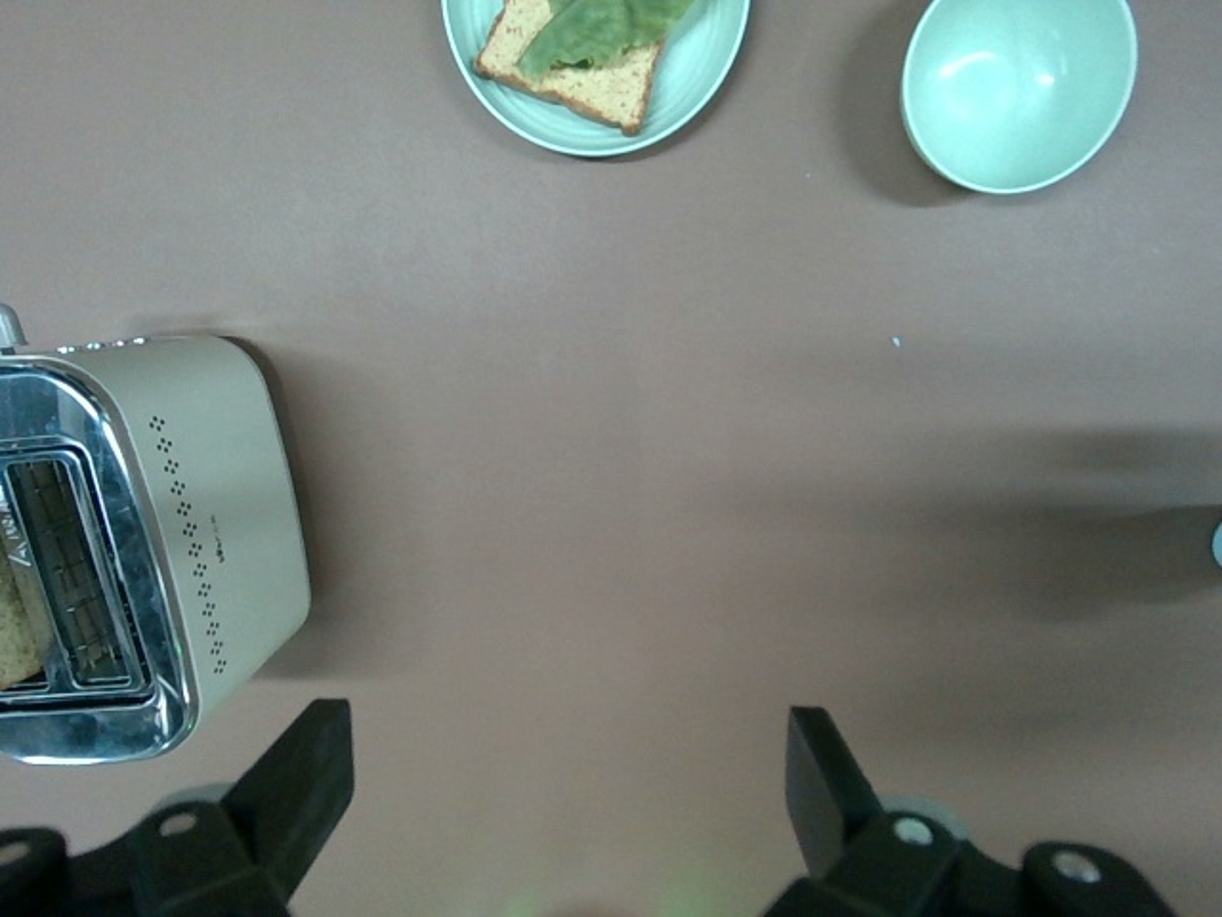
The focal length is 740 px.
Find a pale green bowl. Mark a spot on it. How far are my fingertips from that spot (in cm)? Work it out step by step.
Where the fingertips would meet: at (570, 746), depth ≈ 16.4 cm
Pale green bowl: at (1016, 86), depth ≈ 48.1 cm
Forward = object depth - fingertip depth = 48.1 - 16.4 = 31.7 cm
Right of the fingertips ≈ 27.2 cm
Down from the fingertips ≈ -31.1 cm
Total distance = √(forward² + right² + down²) = √(31.7² + 27.2² + (-31.1)²) = 52.1 cm
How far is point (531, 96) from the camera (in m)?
0.504
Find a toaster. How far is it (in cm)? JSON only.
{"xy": [193, 537], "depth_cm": 45.3}
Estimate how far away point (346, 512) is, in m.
0.593
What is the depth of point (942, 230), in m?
0.516
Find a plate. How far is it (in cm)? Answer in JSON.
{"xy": [711, 58], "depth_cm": 48.8}
